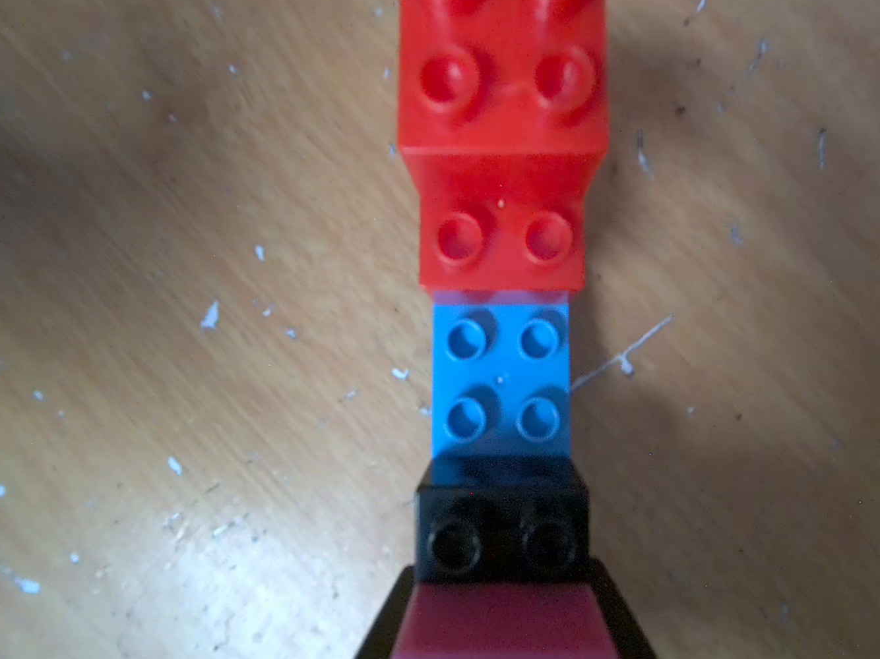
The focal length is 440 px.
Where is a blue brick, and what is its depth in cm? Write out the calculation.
Location: (499, 350)
Opposite edges: (432, 377), (569, 376)
Apparent span = √((569 − 432)² + (377 − 376)²) = 137 px
Physical span ≈ 3.0 cm
Depth = focal length × physical span / apparent span = 440 × 3.0 / 137 = 9.6 cm
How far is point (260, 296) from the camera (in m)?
0.123
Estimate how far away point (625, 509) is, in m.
0.118
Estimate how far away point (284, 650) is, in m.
0.116
